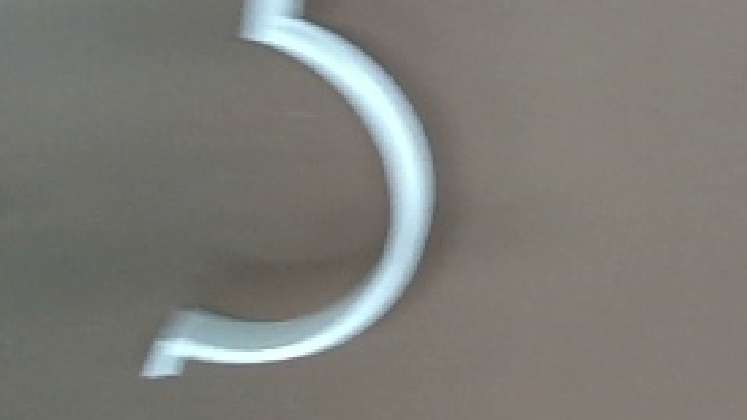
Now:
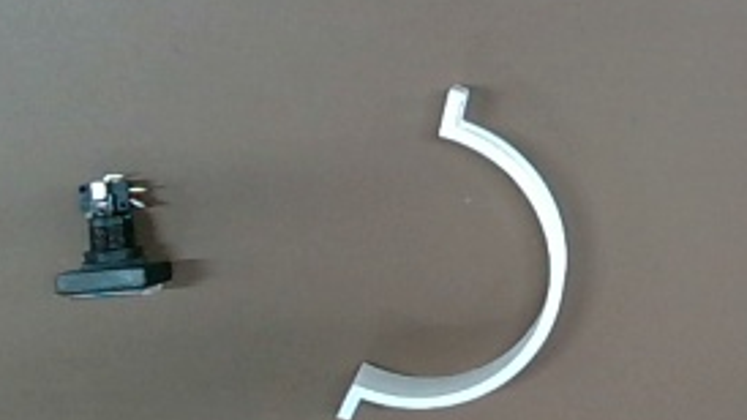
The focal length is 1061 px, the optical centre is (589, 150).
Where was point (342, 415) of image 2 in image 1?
[162, 374]
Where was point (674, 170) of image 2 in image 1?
[554, 76]
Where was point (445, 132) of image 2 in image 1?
[263, 31]
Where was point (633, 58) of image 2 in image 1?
out of view
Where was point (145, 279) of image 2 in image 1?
out of view
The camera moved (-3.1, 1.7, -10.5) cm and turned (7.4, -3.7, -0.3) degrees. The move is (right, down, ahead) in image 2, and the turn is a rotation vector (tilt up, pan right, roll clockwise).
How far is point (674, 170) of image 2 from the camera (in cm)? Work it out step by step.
Same point in image 1: (554, 76)
Lens distortion: small
With the camera's turn undone = (554, 76) rotated by (-7.4, 3.7, 0.3) degrees = (623, 213)
Parallax in x = 623 - 674 = -51 px
Pixels from centre = 623 - 589 = 34 px
Depth = (focal length * move right - pixels from centre * move ahead) / parallax = (1061 * (-3.1) - 34 * (-10.5)) / (-51) = (-3289.1 - (-357)) / (-51) = -2932.1 / (-51) = 57.5 cm
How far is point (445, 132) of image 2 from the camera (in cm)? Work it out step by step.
Same point in image 1: (263, 31)
Lens distortion: small
With the camera's turn undone = (263, 31) rotated by (-7.4, 3.7, 0.3) degrees = (339, 168)
Parallax in x = 339 - 445 = -106 px
Pixels from centre = 339 - 589 = -250 px
Depth = (focal length * move right - pixels from centre * move ahead) / parallax = (1061 * (-3.1) - (-250) * (-10.5)) / (-106) = (-3289.1 - 2625) / (-106) = -5914.1 / (-106) = 55.8 cm
